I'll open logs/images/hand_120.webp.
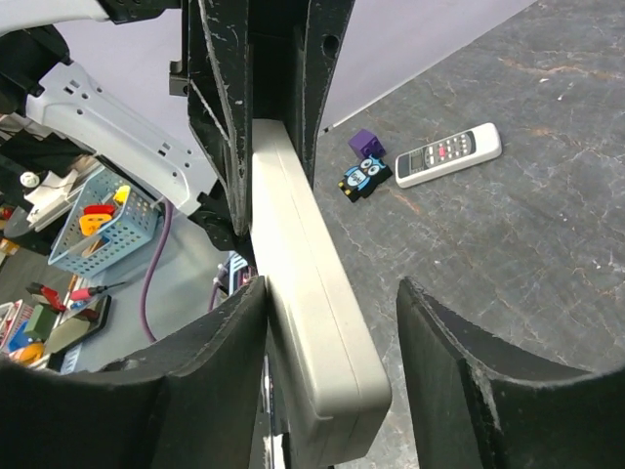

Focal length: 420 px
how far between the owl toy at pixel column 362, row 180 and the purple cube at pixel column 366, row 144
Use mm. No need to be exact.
61 millimetres.
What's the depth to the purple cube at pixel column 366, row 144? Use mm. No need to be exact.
603 millimetres.
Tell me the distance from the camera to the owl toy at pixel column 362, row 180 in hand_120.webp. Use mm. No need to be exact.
578 millimetres.
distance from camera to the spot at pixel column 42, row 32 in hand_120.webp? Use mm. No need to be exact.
431 millimetres.
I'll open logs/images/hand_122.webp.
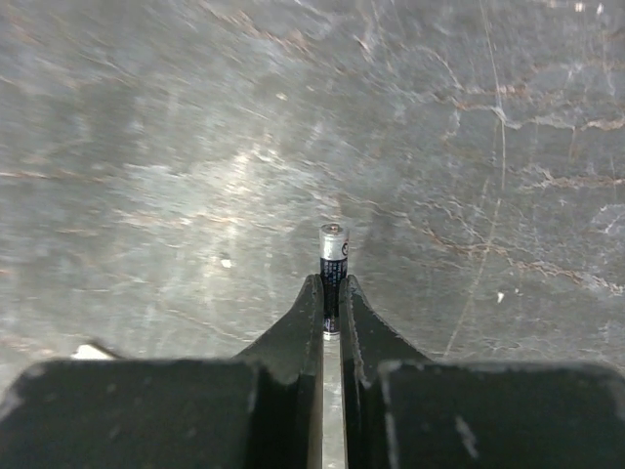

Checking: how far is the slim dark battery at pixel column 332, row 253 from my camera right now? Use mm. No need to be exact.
139 millimetres.
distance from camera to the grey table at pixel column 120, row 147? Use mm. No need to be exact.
191 millimetres.
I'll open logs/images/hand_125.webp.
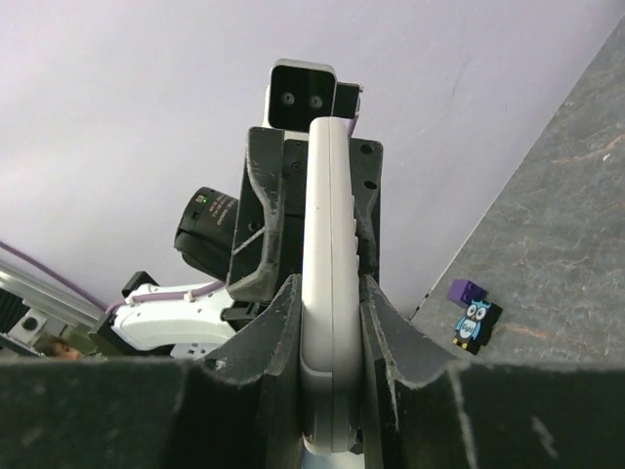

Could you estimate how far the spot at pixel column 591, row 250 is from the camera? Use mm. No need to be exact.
438 millimetres.
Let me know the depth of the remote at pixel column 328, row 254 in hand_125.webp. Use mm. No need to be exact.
130 millimetres.
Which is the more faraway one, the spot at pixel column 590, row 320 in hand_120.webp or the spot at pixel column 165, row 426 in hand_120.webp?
The spot at pixel column 590, row 320 in hand_120.webp.
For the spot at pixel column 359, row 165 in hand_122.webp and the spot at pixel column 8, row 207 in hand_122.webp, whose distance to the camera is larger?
The spot at pixel column 8, row 207 in hand_122.webp.
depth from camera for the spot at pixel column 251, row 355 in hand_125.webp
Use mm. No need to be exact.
81 millimetres.
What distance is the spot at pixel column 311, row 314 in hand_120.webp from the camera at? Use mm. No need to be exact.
112 millimetres.
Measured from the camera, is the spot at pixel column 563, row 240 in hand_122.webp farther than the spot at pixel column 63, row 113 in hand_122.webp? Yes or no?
No.
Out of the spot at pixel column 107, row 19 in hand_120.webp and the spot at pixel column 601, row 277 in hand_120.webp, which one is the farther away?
The spot at pixel column 601, row 277 in hand_120.webp.
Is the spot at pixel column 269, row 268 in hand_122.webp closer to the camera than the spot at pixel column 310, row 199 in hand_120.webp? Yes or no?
No.
